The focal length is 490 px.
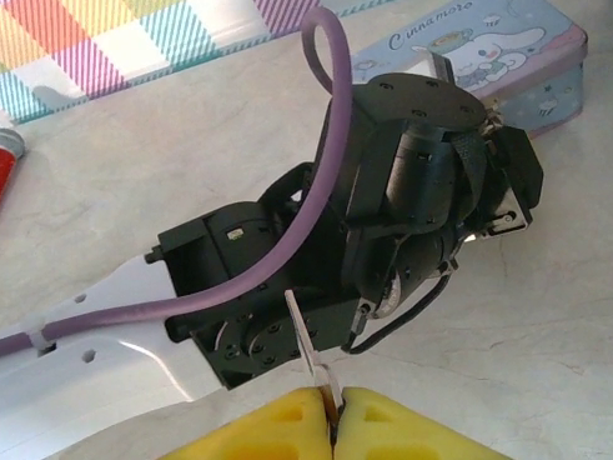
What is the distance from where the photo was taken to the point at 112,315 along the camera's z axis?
21.1 cm

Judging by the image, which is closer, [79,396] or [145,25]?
[79,396]

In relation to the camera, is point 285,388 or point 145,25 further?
point 145,25

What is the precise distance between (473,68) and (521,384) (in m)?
0.240

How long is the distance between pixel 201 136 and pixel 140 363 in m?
0.451

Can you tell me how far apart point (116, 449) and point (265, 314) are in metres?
0.291

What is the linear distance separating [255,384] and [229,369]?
0.185m

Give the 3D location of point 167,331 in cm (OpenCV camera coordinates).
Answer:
(-5.9, 4.3, 21.1)

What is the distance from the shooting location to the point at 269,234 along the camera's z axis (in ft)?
0.788

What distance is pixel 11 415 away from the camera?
0.201 metres

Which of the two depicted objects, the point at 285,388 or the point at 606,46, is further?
the point at 606,46

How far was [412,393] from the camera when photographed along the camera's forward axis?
0.343 metres

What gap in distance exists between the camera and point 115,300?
226 millimetres

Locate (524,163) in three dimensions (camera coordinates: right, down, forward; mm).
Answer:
(144, -44, 317)

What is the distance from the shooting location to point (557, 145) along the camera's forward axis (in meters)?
0.402

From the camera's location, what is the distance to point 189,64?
2.506 feet

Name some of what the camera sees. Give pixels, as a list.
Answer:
- key (304, 339)

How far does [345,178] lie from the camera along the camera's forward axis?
0.217 metres
